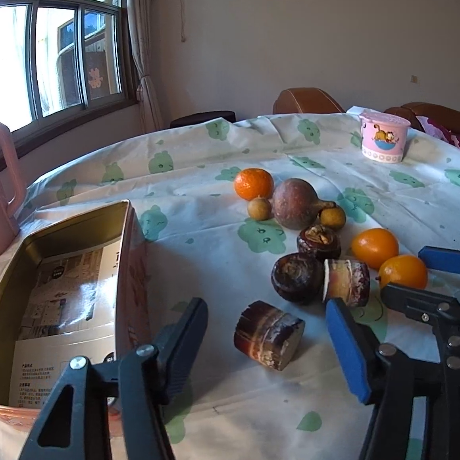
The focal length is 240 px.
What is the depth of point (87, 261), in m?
0.202
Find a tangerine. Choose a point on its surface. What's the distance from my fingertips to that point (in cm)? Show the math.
Where the fingertips would meet: at (265, 304), depth ~ 13.1 cm
Tangerine: at (254, 183), depth ~ 26.6 cm
Forward = object depth - fingertip depth = 26.6 - 13.1 = 13.5 cm
Right of the fingertips ~ -1.3 cm
Down from the fingertips ~ -9.9 cm
Straight-line distance = sqrt(forward**2 + right**2 + down**2) = sqrt(13.5**2 + (-1.3)**2 + (-9.9)**2) = 16.8 cm
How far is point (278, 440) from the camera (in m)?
0.093
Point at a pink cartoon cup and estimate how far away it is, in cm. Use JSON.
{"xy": [384, 133], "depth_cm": 36.4}
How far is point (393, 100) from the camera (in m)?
2.096
